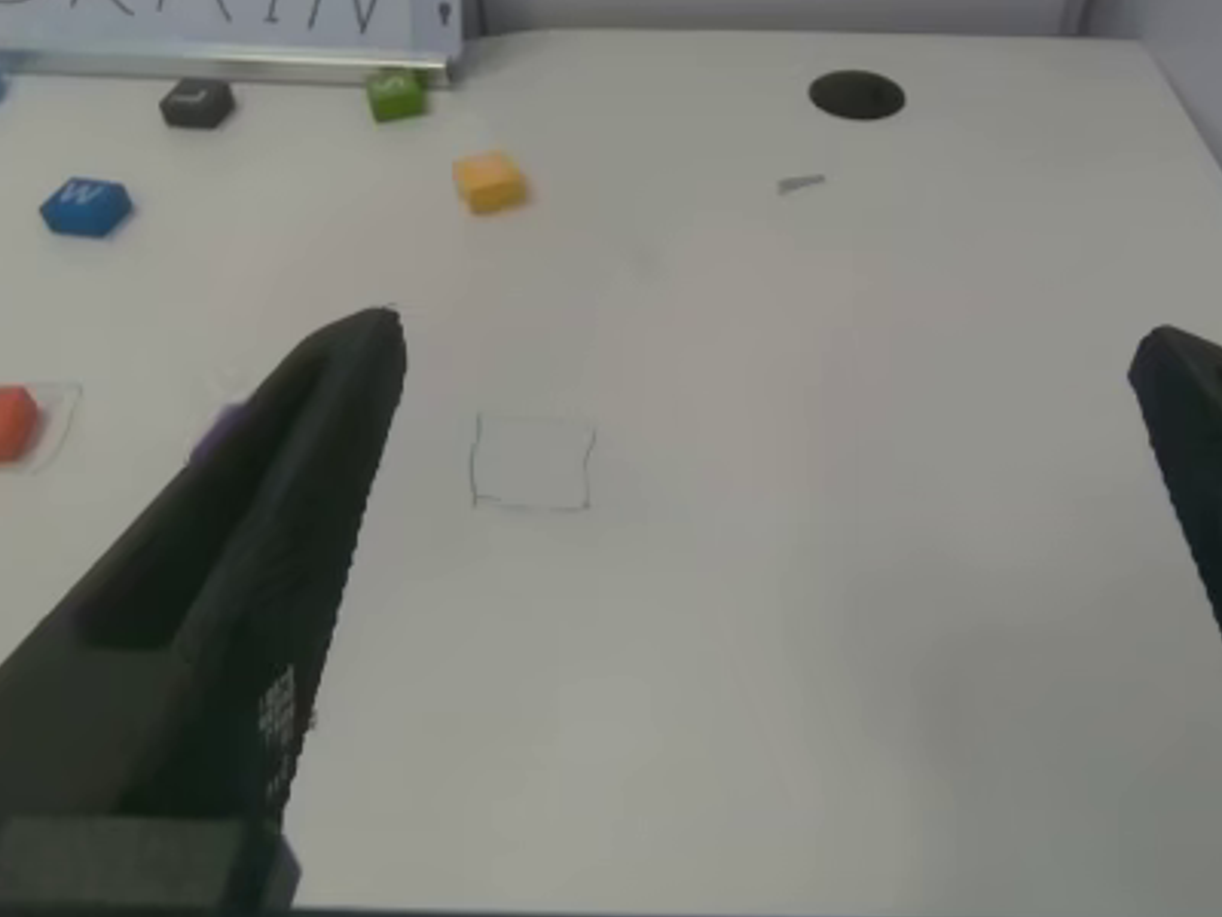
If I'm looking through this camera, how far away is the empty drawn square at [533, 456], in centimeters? about 40.6 centimeters
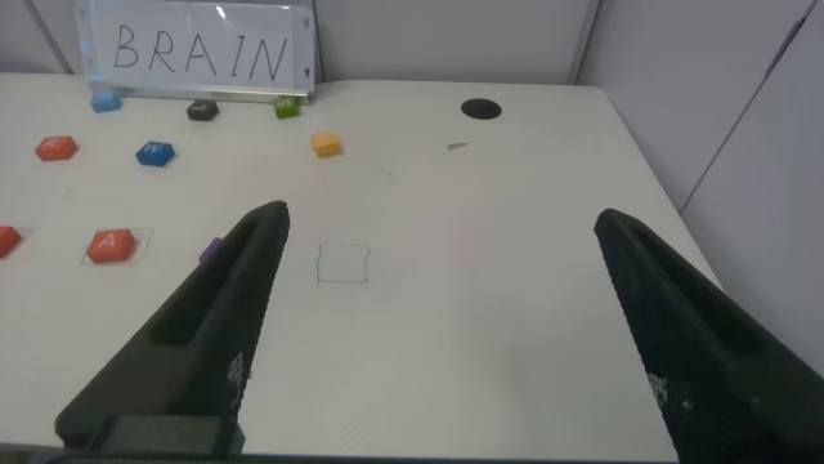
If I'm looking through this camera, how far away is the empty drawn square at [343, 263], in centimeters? about 40.3 centimeters
